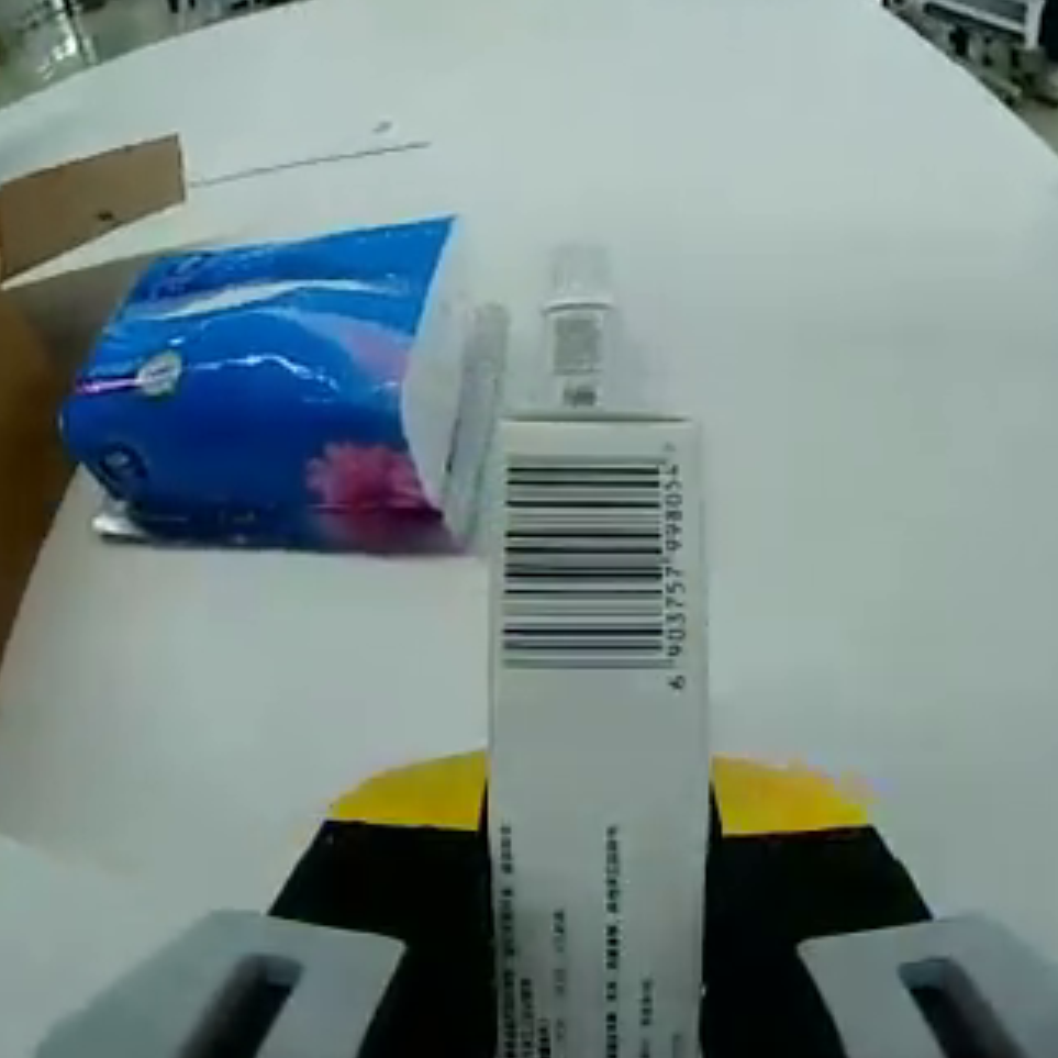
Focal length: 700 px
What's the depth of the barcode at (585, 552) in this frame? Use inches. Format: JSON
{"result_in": 3.4}

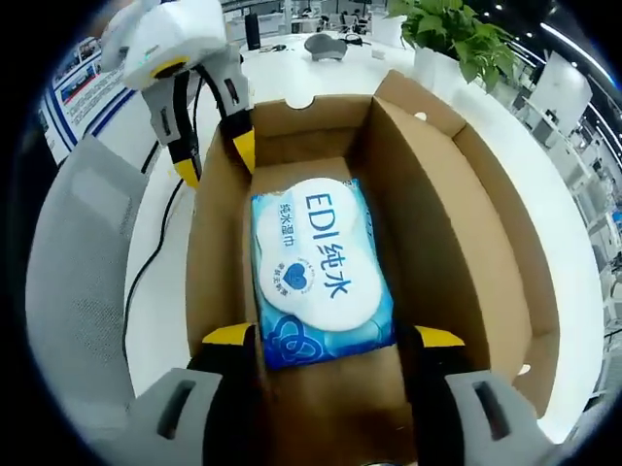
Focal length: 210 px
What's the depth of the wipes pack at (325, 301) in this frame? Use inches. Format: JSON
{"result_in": 4.5}

